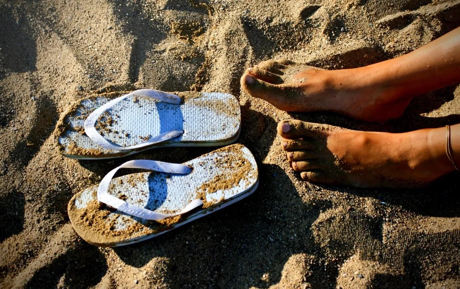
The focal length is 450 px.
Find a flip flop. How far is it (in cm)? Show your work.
Location: (161, 196)
Edge pixels: (73, 224), (256, 166)
Apparent size = √((256 − 73)² + (224 − 166)²) = 192 px
Physical size ≈ 25.3 cm
Depth = focal length × physical size ÷ apparent size = 450 × 25.3 ÷ 192 = 59.3 cm
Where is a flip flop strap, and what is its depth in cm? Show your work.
Location: (135, 208)
Edge pixels: (97, 194), (202, 201)
Apparent size = √((202 − 97)² + (201 − 194)²) = 105 px
Physical size ≈ 13.7 cm
Depth = focal length × physical size ÷ apparent size = 450 × 13.7 ÷ 105 = 58.7 cm
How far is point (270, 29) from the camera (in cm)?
72.5
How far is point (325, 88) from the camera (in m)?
0.647
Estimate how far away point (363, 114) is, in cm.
64.1
